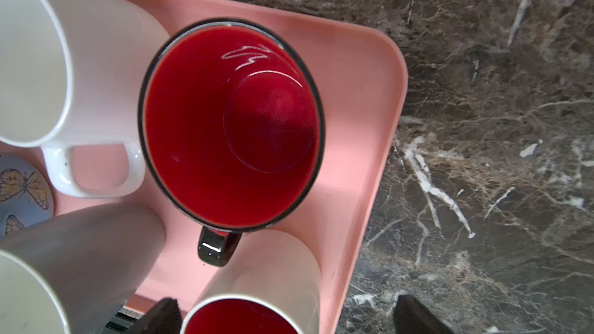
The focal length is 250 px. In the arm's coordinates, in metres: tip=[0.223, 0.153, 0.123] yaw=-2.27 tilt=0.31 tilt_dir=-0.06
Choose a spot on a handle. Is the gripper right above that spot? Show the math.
Handle: at (57, 154)
Going straight down, the gripper lands at: (310, 205)
Error right in the image ~ -0.140 m
Error up in the image ~ 0.047 m
Image right, in the arm's axes = (cos(yaw), sin(yaw)) = (cos(-2.27), sin(-2.27)) = (-0.644, -0.765)
Image up, in the arm's axes = (-sin(yaw), cos(yaw)) = (0.765, -0.644)
Move = error right * image right + error up * image up = -0.140 * (-0.644, -0.765) + 0.047 * (0.765, -0.644) = (0.126, 0.077) m
Target = tip + move = (0.223, 0.153) + (0.126, 0.077) = (0.349, 0.230) m
Length of the move = sqrt(0.126**2 + 0.077**2) = 0.148 m
Lined up (within 0.02 m)? 0.148 >= 0.02, so no
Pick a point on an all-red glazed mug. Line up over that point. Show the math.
All-red glazed mug: at (233, 115)
Going straight down, the gripper lands at: (310, 205)
Error right in the image ~ -0.059 m
Error up in the image ~ 0.067 m
Image right, in the arm's axes = (cos(yaw), sin(yaw)) = (cos(-2.27), sin(-2.27)) = (-0.644, -0.765)
Image up, in the arm's axes = (-sin(yaw), cos(yaw)) = (0.765, -0.644)
Move = error right * image right + error up * image up = -0.059 * (-0.644, -0.765) + 0.067 * (0.765, -0.644) = (0.089, 0.002) m
Target = tip + move = (0.223, 0.153) + (0.089, 0.002) = (0.312, 0.155) m
Length of the move = sqrt(0.089**2 + 0.002**2) = 0.089 m
Already lined up (within 0.02 m)? 0.089 >= 0.02, so no
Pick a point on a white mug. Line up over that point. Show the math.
White mug: at (79, 31)
Going straight down, the gripper lands at: (310, 205)
Error right in the image ~ -0.105 m
Error up in the image ~ 0.103 m
Image right, in the arm's axes = (cos(yaw), sin(yaw)) = (cos(-2.27), sin(-2.27)) = (-0.644, -0.765)
Image up, in the arm's axes = (-sin(yaw), cos(yaw)) = (0.765, -0.644)
Move = error right * image right + error up * image up = -0.105 * (-0.644, -0.765) + 0.103 * (0.765, -0.644) = (0.146, 0.014) m
Target = tip + move = (0.223, 0.153) + (0.146, 0.014) = (0.369, 0.167) m
Length of the move = sqrt(0.146**2 + 0.014**2) = 0.147 m
Already lined up (within 0.02 m)? 0.147 >= 0.02, so no
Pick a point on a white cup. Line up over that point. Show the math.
White cup: at (40, 288)
Going straight down, the gripper lands at: (310, 205)
Error right in the image ~ -0.141 m
Error up in the image ~ -0.020 m
Image right, in the arm's axes = (cos(yaw), sin(yaw)) = (cos(-2.27), sin(-2.27)) = (-0.644, -0.765)
Image up, in the arm's axes = (-sin(yaw), cos(yaw)) = (0.765, -0.644)
Move = error right * image right + error up * image up = -0.141 * (-0.644, -0.765) + (-0.020) * (0.765, -0.644) = (0.076, 0.121) m
Target = tip + move = (0.223, 0.153) + (0.076, 0.121) = (0.299, 0.274) m
Length of the move = sqrt(0.076**2 + 0.121**2) = 0.143 m
Already lined up (within 0.02 m)? 0.143 >= 0.02, so no
